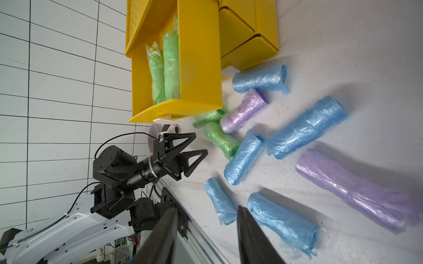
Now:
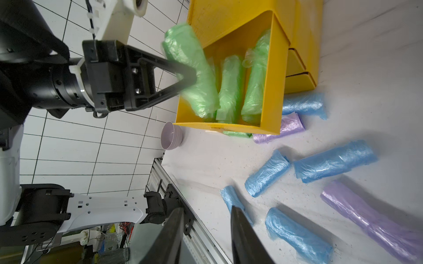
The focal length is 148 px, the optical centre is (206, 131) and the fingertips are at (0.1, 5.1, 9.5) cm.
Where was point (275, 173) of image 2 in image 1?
[249, 154]
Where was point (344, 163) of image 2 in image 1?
[313, 127]
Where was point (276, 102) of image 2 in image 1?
[207, 68]
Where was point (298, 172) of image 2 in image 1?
[269, 148]
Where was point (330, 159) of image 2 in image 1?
[298, 126]
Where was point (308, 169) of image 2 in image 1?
[279, 143]
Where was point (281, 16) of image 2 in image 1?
out of view
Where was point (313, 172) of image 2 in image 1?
[284, 145]
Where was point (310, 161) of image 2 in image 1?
[281, 133]
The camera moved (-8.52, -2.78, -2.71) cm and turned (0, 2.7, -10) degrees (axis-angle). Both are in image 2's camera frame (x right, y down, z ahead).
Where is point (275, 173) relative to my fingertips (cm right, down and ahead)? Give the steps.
Match in image 1: (249, 154)
Lens distortion: small
With the camera's turn undone = (249, 154) rotated by (0, -2.7, 10) degrees = (237, 160)
Shift in x = 237 - 275 = -38 px
Pixels from centre = 237 - 206 = 31 px
Depth = (focal length · move right - pixels from centre · move ahead) / shift = (148 · (-8.52) - 31 · (-2.71)) / (-38) = (-1260.96 - (-84.01)) / (-38) = -1176.95 / (-38) = 31.0 cm
Right of the camera ≈ 14.7 cm
Down from the camera ≈ 8.2 cm
From the fingertips = (right, down, depth) - fingertips = (14.7, 8.2, 31.0) - (0.1, 5.1, 9.5) = (14.6, 3.1, 21.5) cm
Is that point where the fingertips would close? no
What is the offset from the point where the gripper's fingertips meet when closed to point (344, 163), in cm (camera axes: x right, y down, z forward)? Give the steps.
Match in image 1: (313, 127)
Lens distortion: small
With the camera's turn undone = (313, 127) rotated by (0, -2.7, 10) degrees = (302, 145)
Shift in x = 302 - 344 = -42 px
Pixels from centre = 302 - 206 = 96 px
Depth = (focal length · move right - pixels from centre · move ahead) / shift = (148 · (-8.52) - 96 · (-2.71)) / (-42) = (-1260.96 - (-260.16)) / (-42) = -1000.8 / (-42) = 23.8 cm
Right of the camera ≈ 22.3 cm
Down from the camera ≈ 4.7 cm
From the fingertips = (right, down, depth) - fingertips = (22.3, 4.7, 23.8) - (0.1, 5.1, 9.5) = (22.2, -0.4, 14.3) cm
Is that point where the fingertips would close? no
